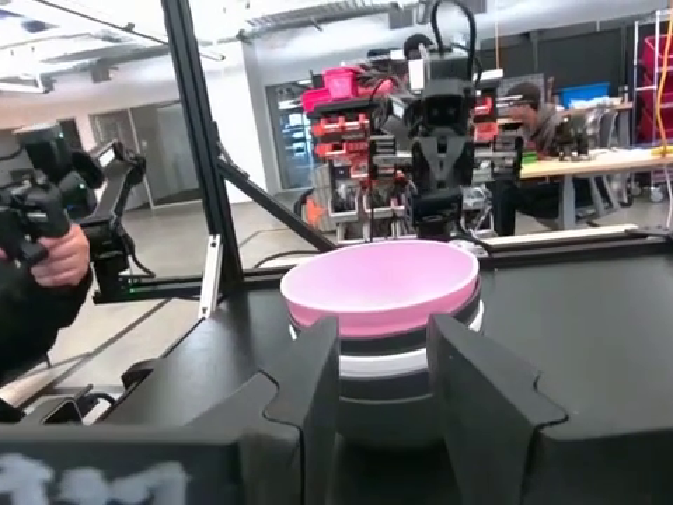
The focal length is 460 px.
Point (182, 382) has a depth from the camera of 0.53 m.
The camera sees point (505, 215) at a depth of 2.48 m.
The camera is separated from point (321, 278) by 0.40 m.
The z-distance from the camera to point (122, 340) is 2.90 m.
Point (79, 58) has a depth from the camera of 4.92 m.
